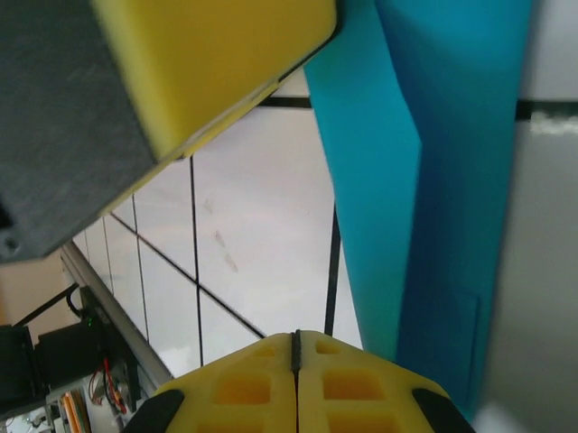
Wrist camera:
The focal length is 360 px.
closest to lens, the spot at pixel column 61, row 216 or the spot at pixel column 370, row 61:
the spot at pixel column 61, row 216
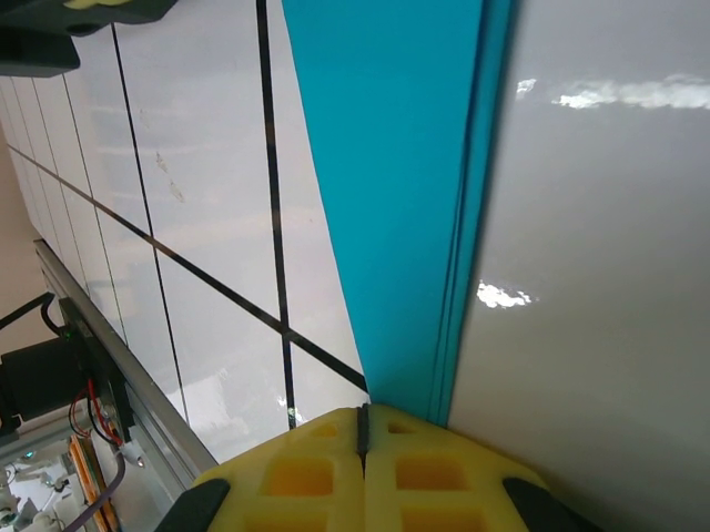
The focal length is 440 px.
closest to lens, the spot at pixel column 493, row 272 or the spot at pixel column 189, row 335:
the spot at pixel column 493, row 272
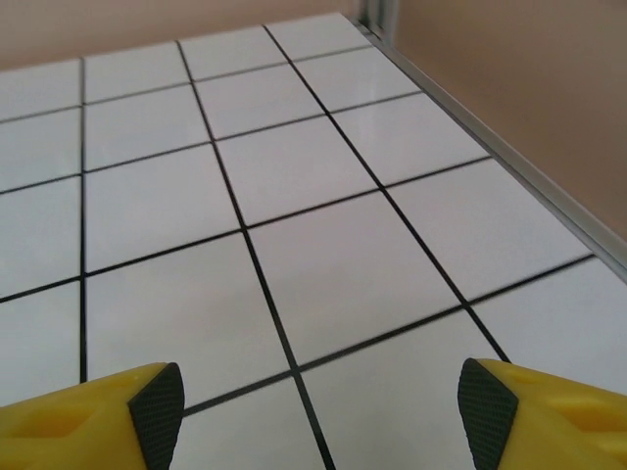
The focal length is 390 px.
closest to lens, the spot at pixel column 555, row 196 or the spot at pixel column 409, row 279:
the spot at pixel column 409, row 279
